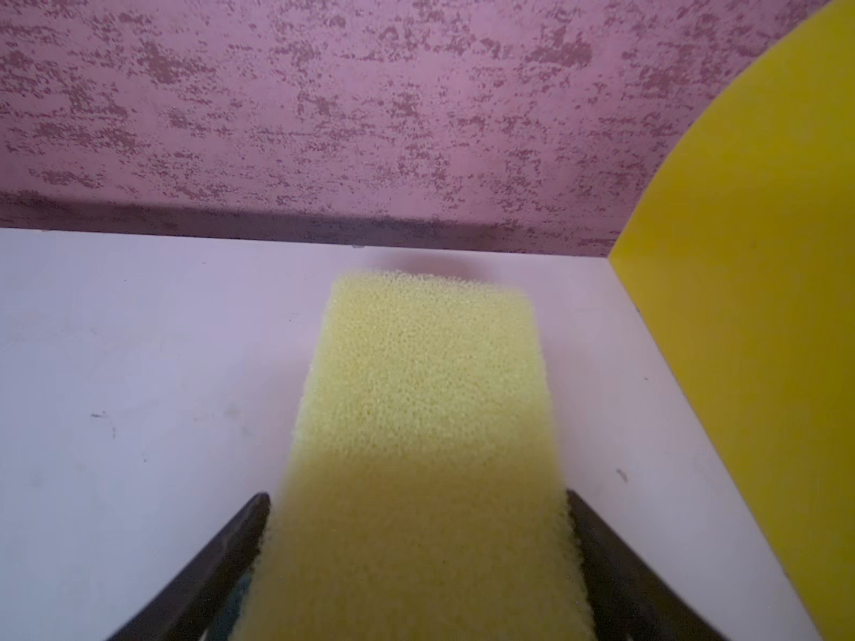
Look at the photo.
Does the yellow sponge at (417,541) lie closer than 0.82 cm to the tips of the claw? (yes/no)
no
